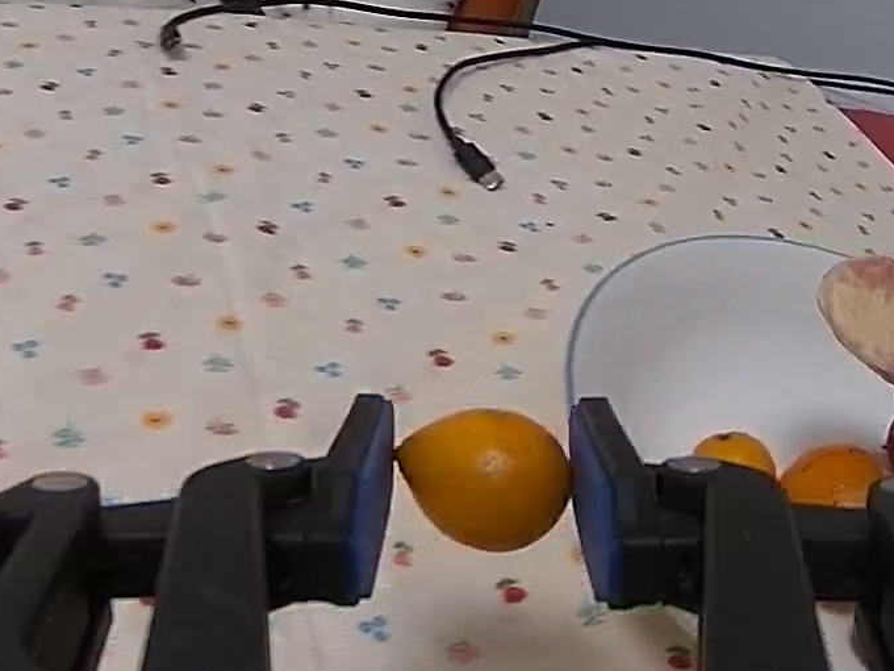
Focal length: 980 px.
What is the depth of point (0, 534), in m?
0.086
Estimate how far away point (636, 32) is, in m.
1.642
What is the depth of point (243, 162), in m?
0.366
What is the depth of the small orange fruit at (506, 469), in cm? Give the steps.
Actual size ~ 2.2 cm
Edges: (424, 513), (558, 443)
Size in pixels = sqrt((558 - 424)**2 + (513 - 443)**2) = 151 px
Distance from the camera = focal length * actual size / size in pixels = 980 * 2.2 / 151 = 14.3 cm
